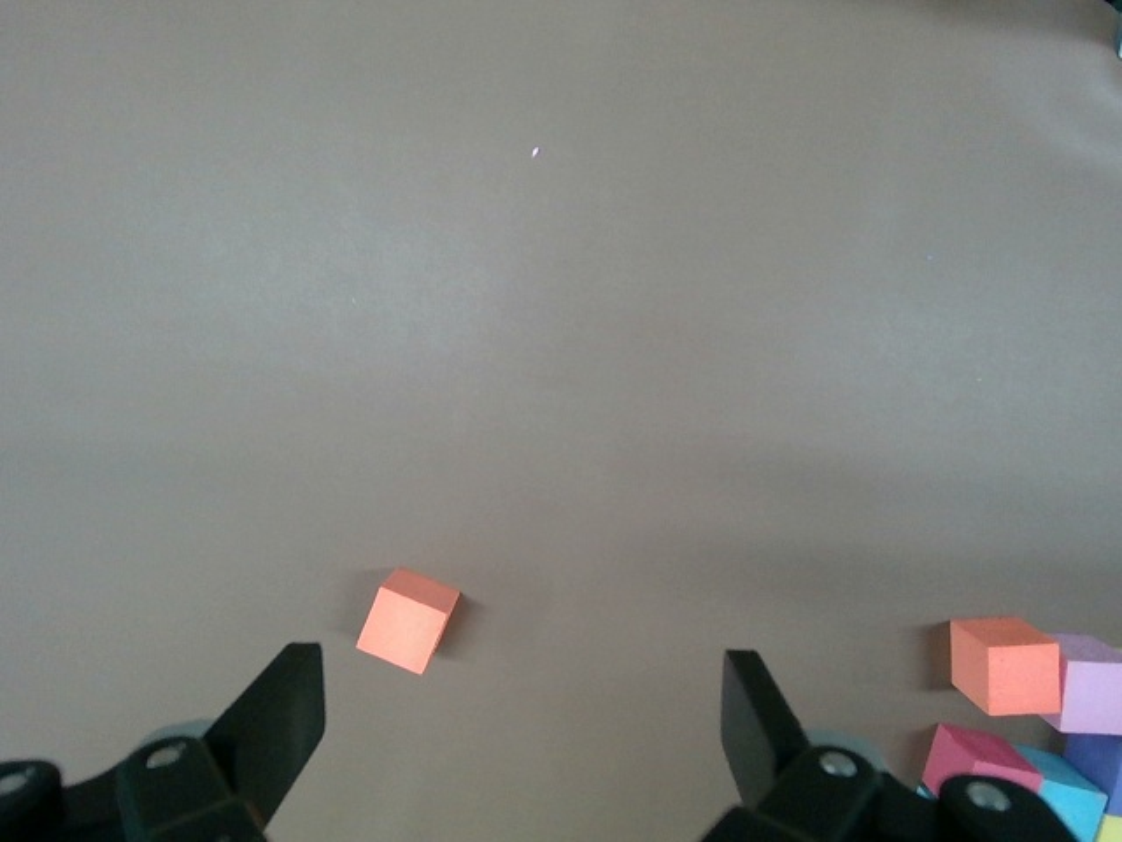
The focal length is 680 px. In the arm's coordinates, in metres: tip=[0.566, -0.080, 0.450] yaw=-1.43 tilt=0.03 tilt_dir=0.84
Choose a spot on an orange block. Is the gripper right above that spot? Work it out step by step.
Orange block: pixel (411, 609)
Going straight down, the gripper lands at: (567, 465)
Offset right in the picture ≈ -0.134 m
Offset up in the picture ≈ -0.115 m
Picture right, in the arm's axes = (cos(yaw), sin(yaw)) = (cos(-1.43), sin(-1.43)) = (0.140, -0.990)
Picture up, in the arm's axes = (-sin(yaw), cos(yaw)) = (0.990, 0.140)
Move = offset right * picture right + offset up * picture up = -0.134 * (0.140, -0.990) + (-0.115) * (0.990, 0.140) = (-0.133, 0.117) m
Goal = tip + move = (0.566, -0.080) + (-0.133, 0.117) = (0.433, 0.037) m
Length of the move = sqrt((-0.133)^2 + 0.117^2) = 0.177 m
Lined up (within 0.02 m)? 0.177 >= 0.02, so no
